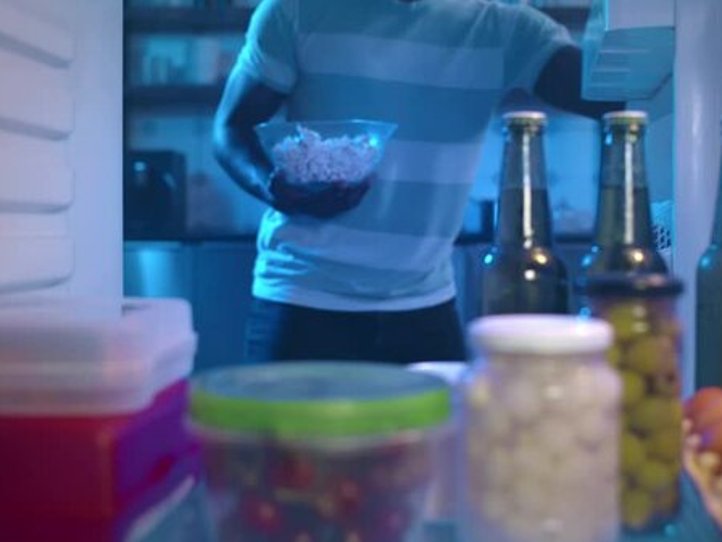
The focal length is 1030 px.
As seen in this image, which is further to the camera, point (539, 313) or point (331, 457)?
point (539, 313)

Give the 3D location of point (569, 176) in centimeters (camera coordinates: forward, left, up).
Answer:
(323, -66, 30)

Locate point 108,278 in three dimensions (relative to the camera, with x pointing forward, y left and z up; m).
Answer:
(1.13, 0.27, -0.01)

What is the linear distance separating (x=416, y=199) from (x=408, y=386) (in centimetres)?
102

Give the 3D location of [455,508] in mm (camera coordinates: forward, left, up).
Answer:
(611, -56, -142)

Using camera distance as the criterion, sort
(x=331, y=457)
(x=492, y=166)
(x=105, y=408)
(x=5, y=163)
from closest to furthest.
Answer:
(x=331, y=457), (x=105, y=408), (x=5, y=163), (x=492, y=166)

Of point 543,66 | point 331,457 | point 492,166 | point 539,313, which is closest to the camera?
point 331,457

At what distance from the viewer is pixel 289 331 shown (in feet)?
4.91

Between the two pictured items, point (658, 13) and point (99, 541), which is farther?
point (658, 13)

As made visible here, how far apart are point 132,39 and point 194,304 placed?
3.10ft

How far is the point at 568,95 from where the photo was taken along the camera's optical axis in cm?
144

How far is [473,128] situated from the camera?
5.08ft

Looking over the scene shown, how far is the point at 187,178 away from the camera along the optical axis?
3.33 metres

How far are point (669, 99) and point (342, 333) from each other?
60 centimetres

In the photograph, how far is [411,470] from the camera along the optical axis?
20.6 inches

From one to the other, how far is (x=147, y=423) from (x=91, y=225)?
50cm

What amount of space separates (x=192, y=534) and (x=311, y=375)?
16 centimetres

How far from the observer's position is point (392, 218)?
4.98 ft

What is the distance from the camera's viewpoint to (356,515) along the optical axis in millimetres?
513

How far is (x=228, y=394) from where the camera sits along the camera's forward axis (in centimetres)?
51

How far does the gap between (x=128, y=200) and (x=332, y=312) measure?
179 centimetres

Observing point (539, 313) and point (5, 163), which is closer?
point (539, 313)

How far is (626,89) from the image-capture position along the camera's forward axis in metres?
1.20
